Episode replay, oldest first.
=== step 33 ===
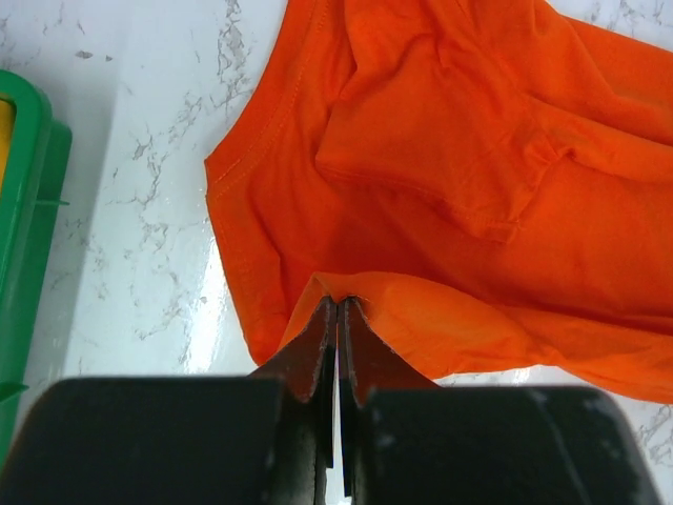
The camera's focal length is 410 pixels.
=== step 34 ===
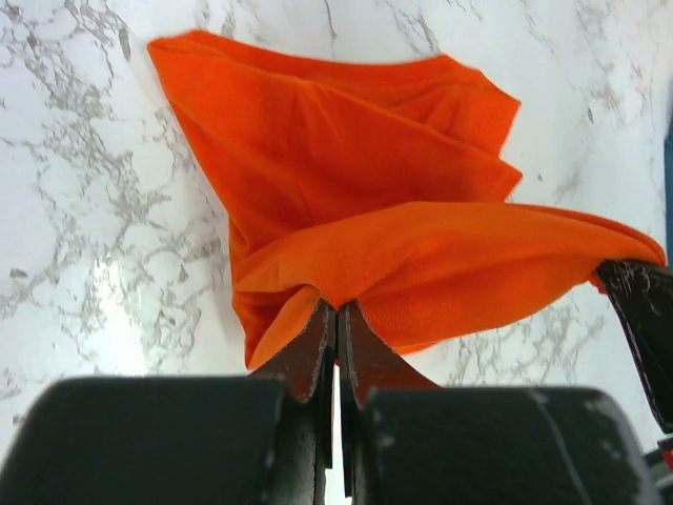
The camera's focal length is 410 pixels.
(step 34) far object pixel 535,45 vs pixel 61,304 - pixel 535,45
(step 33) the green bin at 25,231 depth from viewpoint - 21.9 centimetres
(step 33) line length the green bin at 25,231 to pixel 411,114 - 23.7 centimetres
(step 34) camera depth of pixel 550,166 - 36.2 centimetres
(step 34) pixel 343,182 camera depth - 28.7 centimetres
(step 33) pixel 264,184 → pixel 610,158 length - 24.6 centimetres
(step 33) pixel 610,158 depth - 29.3 centimetres
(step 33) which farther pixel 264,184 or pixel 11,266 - pixel 264,184
